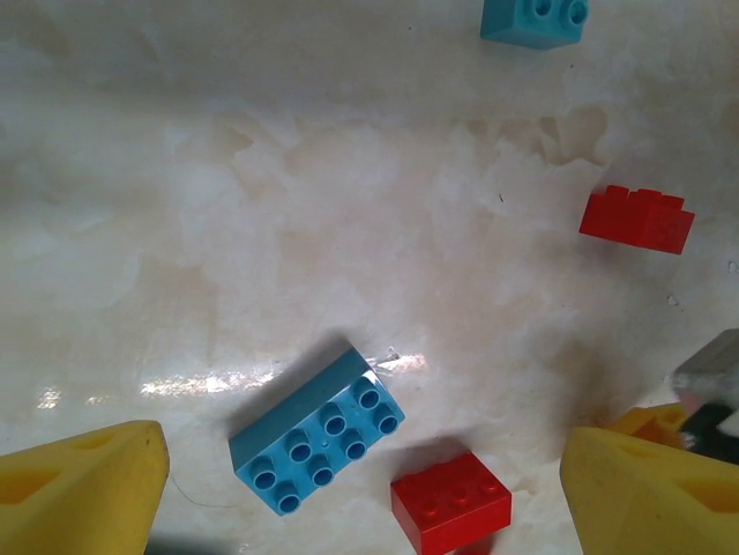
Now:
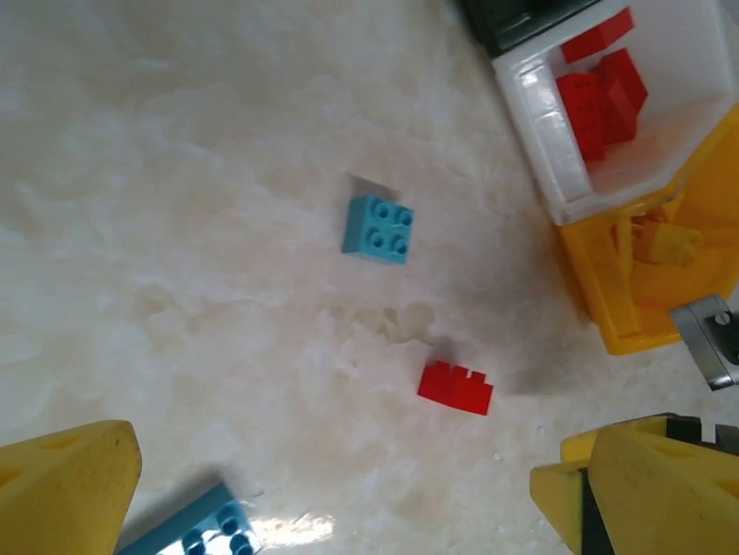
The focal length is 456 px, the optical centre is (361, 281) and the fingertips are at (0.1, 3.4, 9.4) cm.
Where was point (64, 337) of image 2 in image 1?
[136, 191]
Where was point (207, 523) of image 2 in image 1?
[343, 395]
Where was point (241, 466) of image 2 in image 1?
[372, 329]
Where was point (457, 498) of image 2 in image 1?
[620, 349]
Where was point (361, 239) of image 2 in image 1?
[516, 6]
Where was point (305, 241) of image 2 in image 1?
[429, 21]
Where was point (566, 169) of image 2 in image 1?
out of view
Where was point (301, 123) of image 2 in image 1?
out of view
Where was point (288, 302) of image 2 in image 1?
[411, 118]
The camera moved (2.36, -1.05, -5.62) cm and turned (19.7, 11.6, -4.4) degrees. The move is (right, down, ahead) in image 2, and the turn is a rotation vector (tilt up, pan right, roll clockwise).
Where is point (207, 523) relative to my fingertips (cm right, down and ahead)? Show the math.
In image 1: (343, 395)
Lens distortion: small
Corrected for the turn = (343, 395) rotated by (-19.7, -11.6, 4.4) degrees = (219, 588)
Shift in y = 588 - 523 = 65 px
Pixels from centre = 588 - 281 = 307 px
Depth = (focal length * move down - pixels from centre * move ahead) / shift = (456 * (-1.05) - 307 * (-5.62)) / 65 = (-478.8 - (-1725.34)) / 65 = 1246.54 / 65 = 19.2 cm
Right of the camera: about -6.6 cm
Down from the camera: about 10.3 cm
Offset = (right, down, depth) - fingertips = (-6.6, 10.3, 19.2) - (0.1, 3.4, 9.4) = (-6.7, 6.9, 9.8) cm
If I closed now, would that point be between the fingertips? no
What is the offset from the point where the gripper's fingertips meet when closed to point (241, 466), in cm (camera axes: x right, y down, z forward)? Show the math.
In image 1: (372, 329)
Lens distortion: small
Corrected for the turn = (372, 329) rotated by (-19.7, -11.6, 4.4) degrees = (263, 500)
Shift in y = 500 - 466 = 34 px
Pixels from centre = 500 - 281 = 219 px
Depth = (focal length * move down - pixels from centre * move ahead) / shift = (456 * (-1.05) - 219 * (-5.62)) / 34 = (-478.8 - (-1230.78)) / 34 = 751.98 / 34 = 22.1 cm
Right of the camera = (x - centre x) * depth / focal length = (241 - 361) * 22.1 / 456 = -5.8 cm
Down from the camera = (y - centre y) * depth / focal length = (466 - 281) * 22.1 / 456 = 9.0 cm
Offset = (right, down, depth) - fingertips = (-5.8, 9.0, 22.1) - (0.1, 3.4, 9.4) = (-5.9, 5.6, 12.7) cm
If I closed now, would that point be between the fingertips? no
